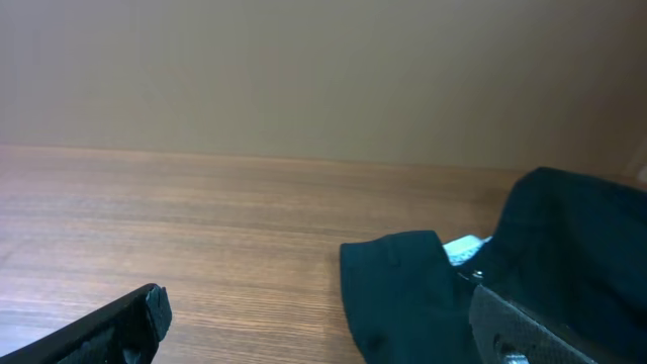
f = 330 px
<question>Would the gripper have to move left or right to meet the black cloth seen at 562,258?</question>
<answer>Right, I think.</answer>
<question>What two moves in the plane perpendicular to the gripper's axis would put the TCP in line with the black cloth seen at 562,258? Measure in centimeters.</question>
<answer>The gripper should go 24.7cm right and 13.9cm down.</answer>
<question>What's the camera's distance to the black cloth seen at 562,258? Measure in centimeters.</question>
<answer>Maybe 33.3cm.</answer>
